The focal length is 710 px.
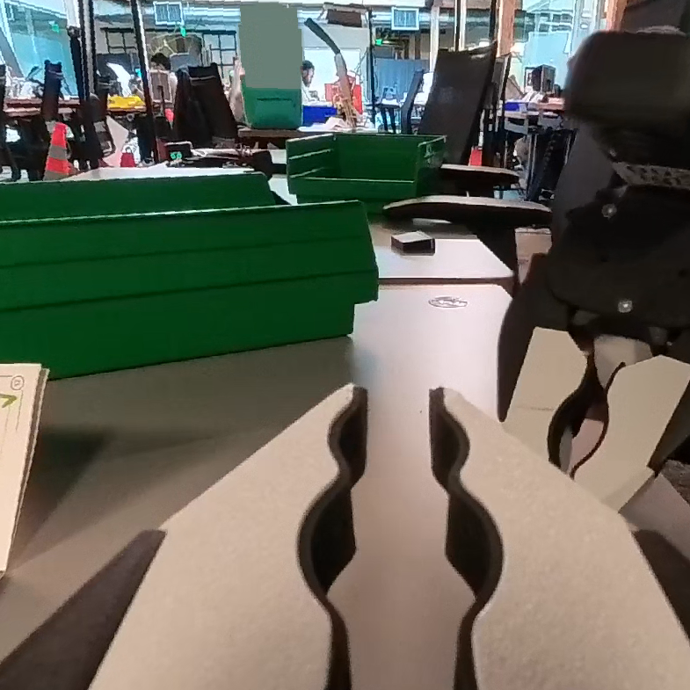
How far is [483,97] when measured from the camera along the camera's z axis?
2.23 m

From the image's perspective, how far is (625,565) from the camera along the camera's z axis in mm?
84

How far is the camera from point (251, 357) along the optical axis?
529 millimetres

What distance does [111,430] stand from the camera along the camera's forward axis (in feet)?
1.35

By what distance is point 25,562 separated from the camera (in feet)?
0.95

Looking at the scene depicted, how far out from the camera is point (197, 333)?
0.52 metres

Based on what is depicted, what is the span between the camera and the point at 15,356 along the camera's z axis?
472 millimetres

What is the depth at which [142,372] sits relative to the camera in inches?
19.78

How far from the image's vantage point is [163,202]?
2.237ft
